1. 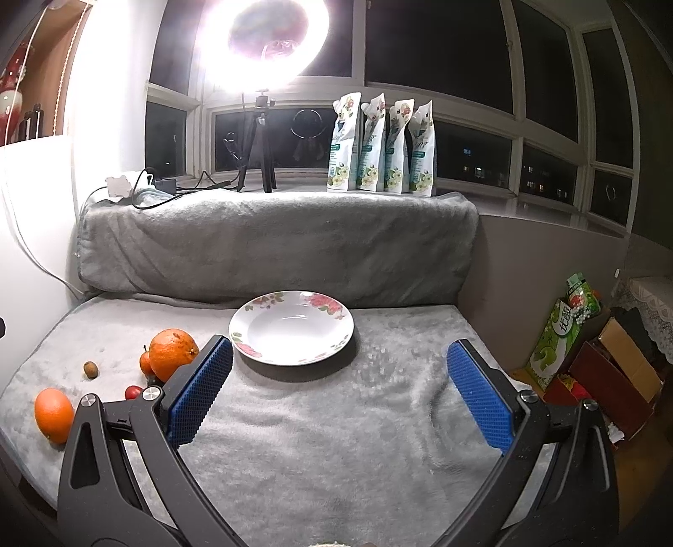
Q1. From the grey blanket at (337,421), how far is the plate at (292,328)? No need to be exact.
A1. Between the grey blanket at (337,421) and the plate at (292,328), the distance is 7 in.

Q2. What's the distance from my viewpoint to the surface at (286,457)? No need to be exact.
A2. The scene depth at the surface at (286,457) is 8 in.

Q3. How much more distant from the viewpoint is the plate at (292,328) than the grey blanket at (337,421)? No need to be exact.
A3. Depth-wise, the plate at (292,328) exceeds the grey blanket at (337,421) by 6 in.

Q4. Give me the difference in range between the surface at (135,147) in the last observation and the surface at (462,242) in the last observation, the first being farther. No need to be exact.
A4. The surface at (135,147) in the last observation is more remote from the camera than the surface at (462,242) in the last observation by 5 in.

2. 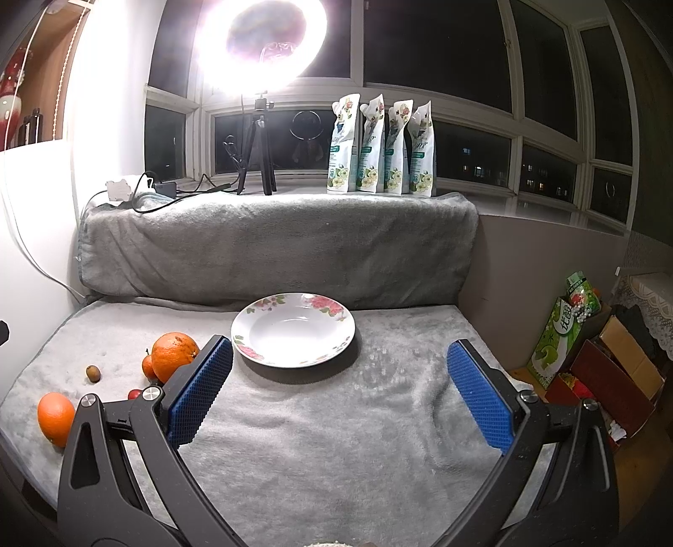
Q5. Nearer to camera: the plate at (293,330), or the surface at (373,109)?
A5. Between the plate at (293,330) and the surface at (373,109), the one closer to the camera is the plate at (293,330).

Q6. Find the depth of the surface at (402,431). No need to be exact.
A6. Looking through the camera, the surface at (402,431) is about 9 in away.

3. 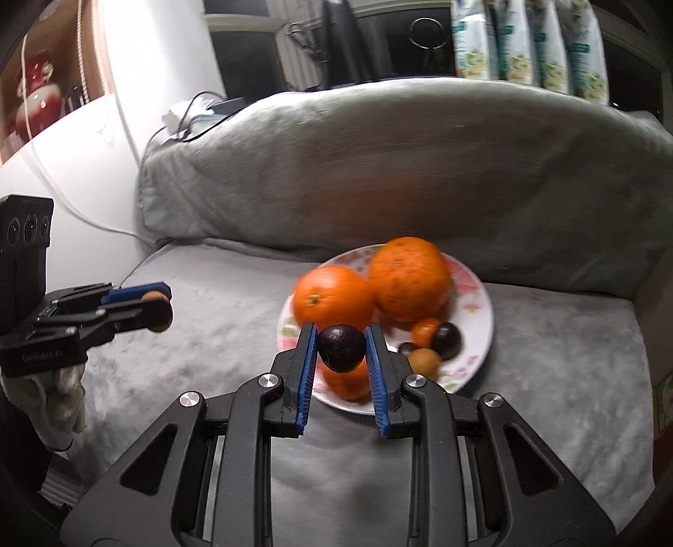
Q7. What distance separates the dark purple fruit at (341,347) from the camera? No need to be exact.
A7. The estimated depth of the dark purple fruit at (341,347) from the camera is 4 in.

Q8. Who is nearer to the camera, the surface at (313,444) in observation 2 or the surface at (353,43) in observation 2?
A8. From the camera's viewpoint, the closer of the surface at (313,444) in observation 2 and the surface at (353,43) in observation 2 is the surface at (313,444) in observation 2.

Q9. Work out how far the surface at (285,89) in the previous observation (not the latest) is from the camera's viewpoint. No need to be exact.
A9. The depth of the surface at (285,89) in the previous observation (not the latest) is 36 in.

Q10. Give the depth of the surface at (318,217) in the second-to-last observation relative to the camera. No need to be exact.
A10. Relative to the camera, the surface at (318,217) in the second-to-last observation sits at a depth of 15 in.

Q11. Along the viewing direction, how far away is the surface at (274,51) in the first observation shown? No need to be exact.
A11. The image puts the surface at (274,51) in the first observation shown at a depth of 14 in.

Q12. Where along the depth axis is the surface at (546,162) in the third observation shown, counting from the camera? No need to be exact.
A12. Measured from the camera, the surface at (546,162) in the third observation shown is 6 in away.

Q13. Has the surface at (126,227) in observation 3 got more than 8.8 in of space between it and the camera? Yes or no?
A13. Yes

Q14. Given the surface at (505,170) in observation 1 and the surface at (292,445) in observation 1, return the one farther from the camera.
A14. Given the surface at (505,170) in observation 1 and the surface at (292,445) in observation 1, the farther one from the lens is the surface at (505,170) in observation 1.

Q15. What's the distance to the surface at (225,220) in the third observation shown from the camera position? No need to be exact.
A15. The range from the camera to the surface at (225,220) in the third observation shown is 14 in.

